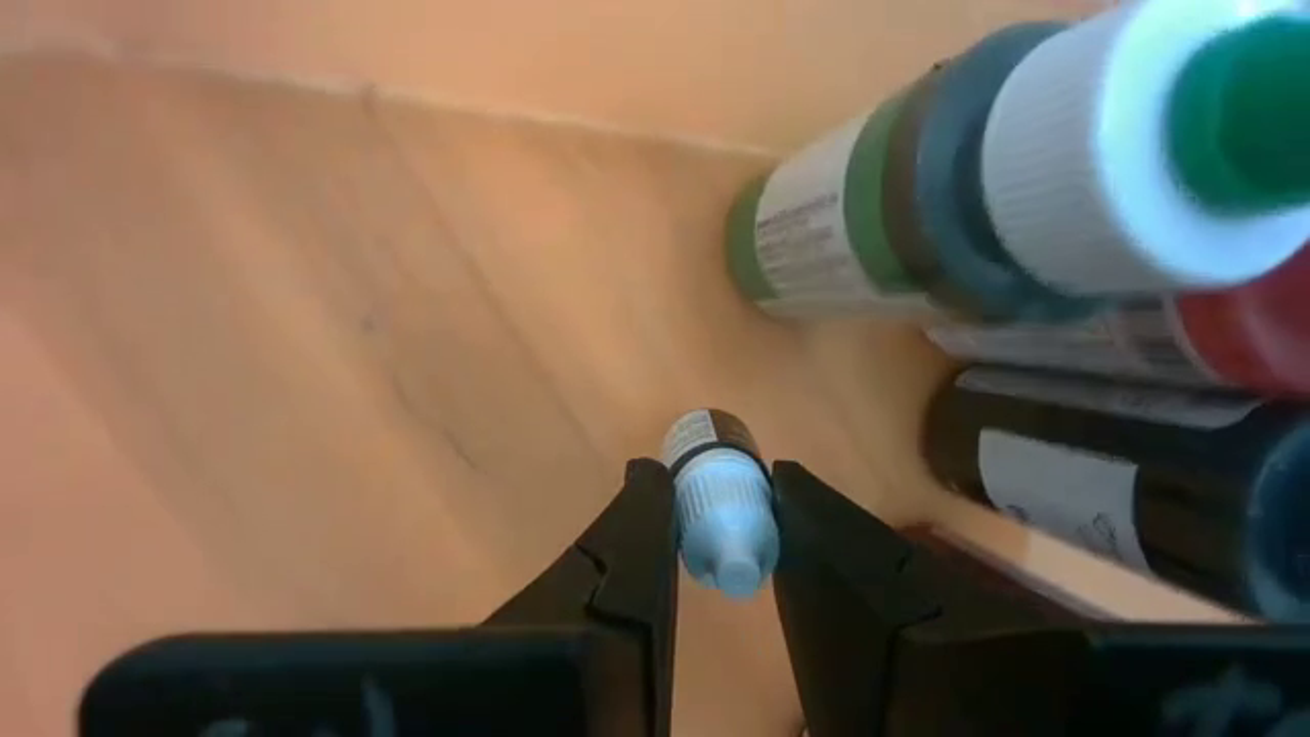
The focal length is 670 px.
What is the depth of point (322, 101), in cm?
12.9
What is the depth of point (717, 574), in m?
0.088
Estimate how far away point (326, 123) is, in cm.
12.9
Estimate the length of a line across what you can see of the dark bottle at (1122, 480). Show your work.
Physical span ≈ 2.9 cm
Endpoints: (1113, 559), (1133, 386)
Apparent span = √((1133 − 1113)² + (559 − 386)²) = 174 px
